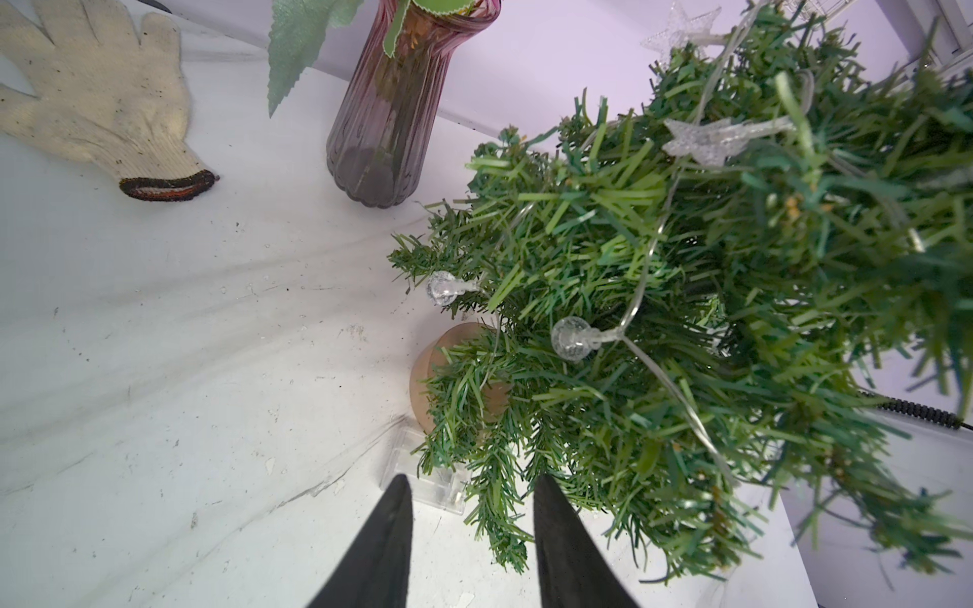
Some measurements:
For the arm to point straight at the glove, its up/down shift in the gripper's own frame is 8.8 centimetres up.
With the gripper as reference, the vase at <386, 115> sits to the left.
The lateral offset of the glove from the gripper fingertips is 31.5 centimetres to the left.
To be level with the vase at <386, 115>, the gripper must still advance 27.0 centimetres.
Along the tool axis, the glove sits beyond the tool tip by 26.1 centimetres.
Going by the hand-eye camera, the hand must shift toward the vase at <386, 115> up.
